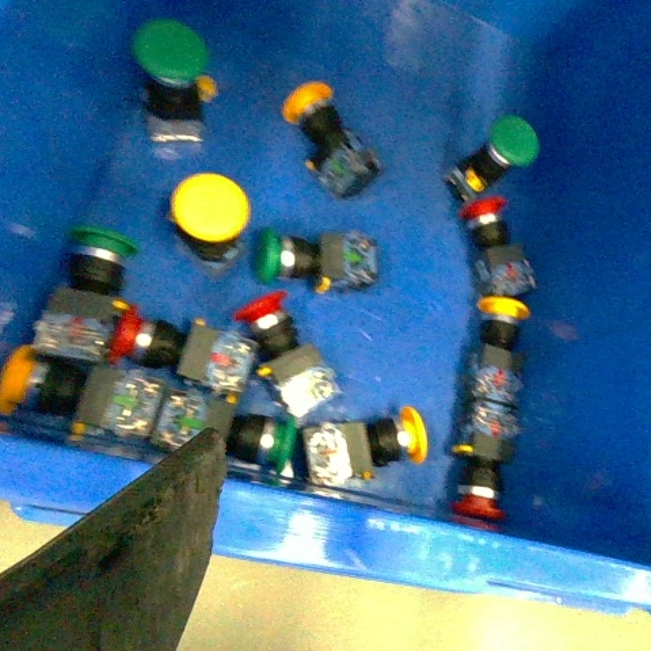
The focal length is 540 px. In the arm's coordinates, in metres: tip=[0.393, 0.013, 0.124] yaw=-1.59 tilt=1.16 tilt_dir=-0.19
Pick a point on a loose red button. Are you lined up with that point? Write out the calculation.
Loose red button: pixel (262, 311)
Spot straight below the gripper: (320, 542)
Offset right in the picture ≈ -0.019 m
Offset up in the picture ≈ 0.145 m
Picture right, in the arm's axes = (cos(yaw), sin(yaw)) = (cos(-1.59), sin(-1.59)) = (-0.019, -1.000)
Picture up, in the arm's axes = (-sin(yaw), cos(yaw)) = (1.000, -0.019)
Move = offset right * picture right + offset up * picture up = -0.019 * (-0.019, -1.000) + 0.145 * (1.000, -0.019) = (0.145, 0.016) m
Target = tip + move = (0.393, 0.013) + (0.145, 0.016) = (0.538, 0.029) m
Distance to move = sqrt(0.145^2 + 0.016^2) = 0.146 m
Lined up (within 0.02 m)? 0.146 >= 0.02, so no
